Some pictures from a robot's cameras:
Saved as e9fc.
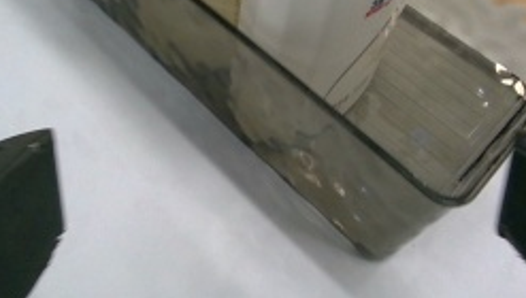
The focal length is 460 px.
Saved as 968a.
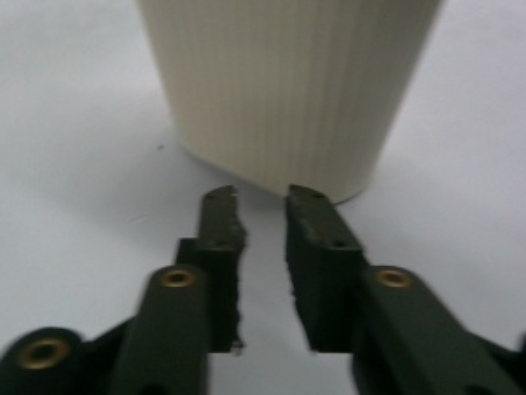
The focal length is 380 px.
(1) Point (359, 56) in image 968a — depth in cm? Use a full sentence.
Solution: Point (359, 56) in image 968a lies at roughly 11 cm from the camera.
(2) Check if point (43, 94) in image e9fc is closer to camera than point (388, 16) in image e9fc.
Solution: No
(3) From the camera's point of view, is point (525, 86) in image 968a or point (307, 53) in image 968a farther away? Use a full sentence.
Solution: Of point (307, 53) in image 968a and point (525, 86) in image 968a, the more distant from the viewpoint is point (525, 86) in image 968a.
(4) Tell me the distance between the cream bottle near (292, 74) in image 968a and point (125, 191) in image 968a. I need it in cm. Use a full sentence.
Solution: In the real scene, the cream bottle near (292, 74) in image 968a and point (125, 191) in image 968a are separated by 10 cm, point to point.
